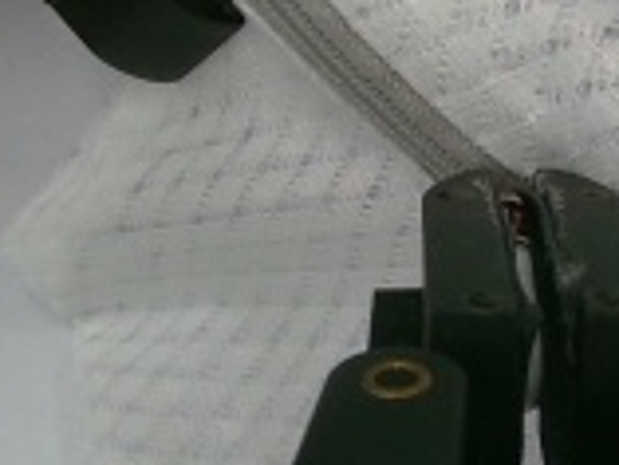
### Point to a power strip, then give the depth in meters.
can't see any power strip

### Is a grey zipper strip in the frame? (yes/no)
yes

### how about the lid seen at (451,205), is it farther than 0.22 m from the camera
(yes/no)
no lid visible

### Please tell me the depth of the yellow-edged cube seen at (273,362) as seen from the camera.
no yellow-edged cube in view

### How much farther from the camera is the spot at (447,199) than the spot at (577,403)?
0.022 m

